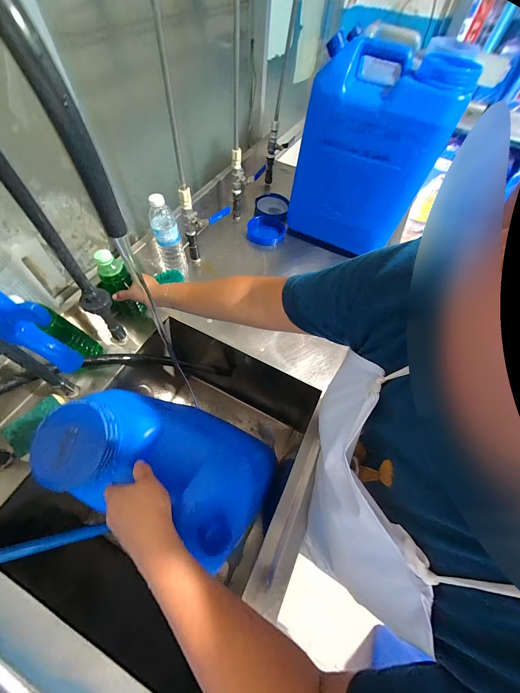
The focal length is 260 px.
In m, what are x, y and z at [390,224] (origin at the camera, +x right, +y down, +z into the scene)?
(0.371, -0.345, 0.724)

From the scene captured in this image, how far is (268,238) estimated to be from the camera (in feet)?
2.705

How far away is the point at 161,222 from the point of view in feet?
1.988

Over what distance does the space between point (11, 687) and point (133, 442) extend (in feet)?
1.141

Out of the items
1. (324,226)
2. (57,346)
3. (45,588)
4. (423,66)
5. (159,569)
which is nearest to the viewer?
(57,346)

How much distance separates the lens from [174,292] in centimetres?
49.6

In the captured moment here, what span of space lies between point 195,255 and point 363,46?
0.588 m

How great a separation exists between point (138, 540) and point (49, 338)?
0.220 metres

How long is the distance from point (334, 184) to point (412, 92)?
211mm

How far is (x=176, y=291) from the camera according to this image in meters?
0.496

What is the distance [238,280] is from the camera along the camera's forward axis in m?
0.432

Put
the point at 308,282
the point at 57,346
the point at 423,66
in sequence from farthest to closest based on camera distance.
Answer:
the point at 423,66
the point at 308,282
the point at 57,346

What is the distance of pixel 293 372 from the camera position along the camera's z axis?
60.2cm

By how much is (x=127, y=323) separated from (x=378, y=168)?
74.4 cm

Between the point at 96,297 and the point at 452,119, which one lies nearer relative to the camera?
the point at 96,297

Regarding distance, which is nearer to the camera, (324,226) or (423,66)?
(423,66)

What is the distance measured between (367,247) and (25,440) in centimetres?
94.3

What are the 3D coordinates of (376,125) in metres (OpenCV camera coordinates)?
(0.258, -0.488, 0.564)

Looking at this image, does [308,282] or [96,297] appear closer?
[308,282]

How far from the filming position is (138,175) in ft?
3.446

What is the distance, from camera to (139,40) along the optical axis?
0.628 meters

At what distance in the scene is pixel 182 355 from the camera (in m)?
0.831

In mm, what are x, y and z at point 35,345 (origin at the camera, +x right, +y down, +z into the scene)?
(-180, -1, 205)
